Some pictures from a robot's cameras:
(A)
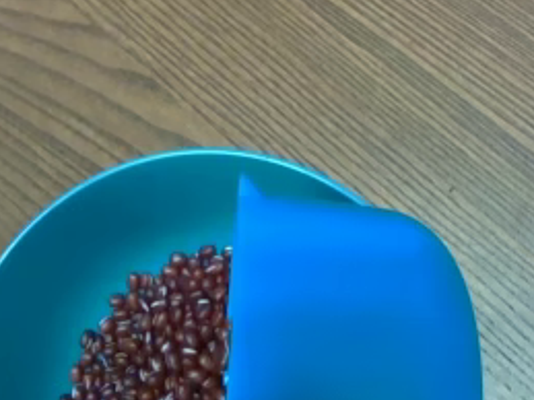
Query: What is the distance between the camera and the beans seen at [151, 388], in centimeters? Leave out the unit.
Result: 25.2
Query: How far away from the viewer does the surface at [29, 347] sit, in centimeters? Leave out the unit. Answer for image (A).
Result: 24.3
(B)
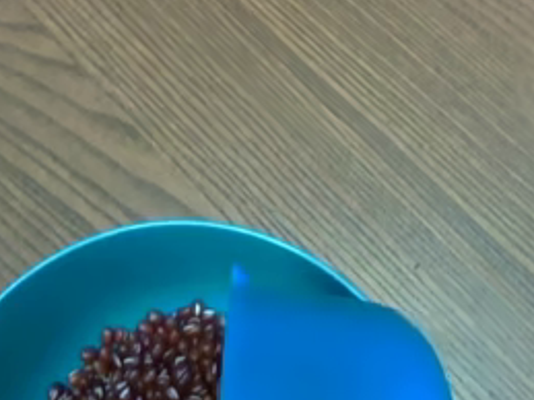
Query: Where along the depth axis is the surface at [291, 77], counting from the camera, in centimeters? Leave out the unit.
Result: 36.1
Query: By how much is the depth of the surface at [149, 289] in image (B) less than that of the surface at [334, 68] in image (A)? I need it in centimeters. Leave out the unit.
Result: 8.1
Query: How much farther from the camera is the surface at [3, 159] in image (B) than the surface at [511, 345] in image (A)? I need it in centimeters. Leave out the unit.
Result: 5.0
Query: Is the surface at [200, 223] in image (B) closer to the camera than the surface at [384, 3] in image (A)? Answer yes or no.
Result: yes
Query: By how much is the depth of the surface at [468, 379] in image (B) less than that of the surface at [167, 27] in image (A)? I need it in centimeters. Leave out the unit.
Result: 5.0
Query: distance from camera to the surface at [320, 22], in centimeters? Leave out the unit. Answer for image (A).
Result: 34.9
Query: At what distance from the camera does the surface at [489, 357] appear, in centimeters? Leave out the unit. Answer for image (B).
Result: 31.3
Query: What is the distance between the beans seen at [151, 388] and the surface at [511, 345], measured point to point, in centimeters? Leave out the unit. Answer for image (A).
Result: 15.8
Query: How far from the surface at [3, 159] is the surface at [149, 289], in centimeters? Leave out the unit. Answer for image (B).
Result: 13.4
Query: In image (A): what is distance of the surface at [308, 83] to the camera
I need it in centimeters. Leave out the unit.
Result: 34.0
